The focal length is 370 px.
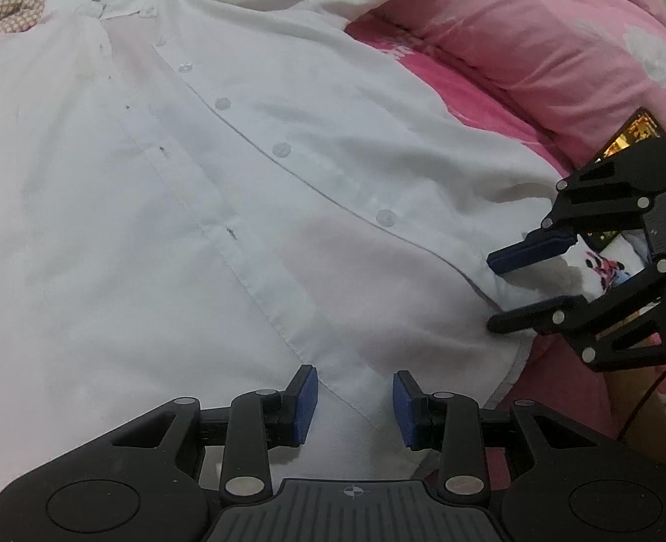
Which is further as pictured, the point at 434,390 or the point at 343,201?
the point at 343,201

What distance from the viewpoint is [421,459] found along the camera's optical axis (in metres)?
0.148

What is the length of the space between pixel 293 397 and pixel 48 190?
0.615ft

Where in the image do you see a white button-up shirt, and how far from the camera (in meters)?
(204,188), 0.198 meters

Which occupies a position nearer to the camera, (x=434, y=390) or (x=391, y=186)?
(x=434, y=390)

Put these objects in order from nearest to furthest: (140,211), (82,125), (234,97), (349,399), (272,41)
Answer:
1. (349,399)
2. (140,211)
3. (82,125)
4. (234,97)
5. (272,41)

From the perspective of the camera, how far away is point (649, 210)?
0.144 metres

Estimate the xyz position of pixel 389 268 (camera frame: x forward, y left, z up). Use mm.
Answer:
(200, -31, 1)

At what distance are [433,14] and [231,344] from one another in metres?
0.439

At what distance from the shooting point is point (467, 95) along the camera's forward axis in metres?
0.362

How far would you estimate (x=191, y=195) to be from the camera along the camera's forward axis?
0.193 metres

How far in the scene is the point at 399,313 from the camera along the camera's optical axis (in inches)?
7.31

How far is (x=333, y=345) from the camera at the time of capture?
0.168 metres

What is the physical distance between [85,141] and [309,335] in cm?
19.3

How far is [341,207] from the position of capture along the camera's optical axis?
21.5 cm

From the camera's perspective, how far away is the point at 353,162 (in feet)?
0.774

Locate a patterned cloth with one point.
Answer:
(1, 15)

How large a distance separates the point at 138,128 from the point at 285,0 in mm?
268

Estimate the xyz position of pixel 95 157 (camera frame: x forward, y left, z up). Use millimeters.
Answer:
(190, 148, 72)
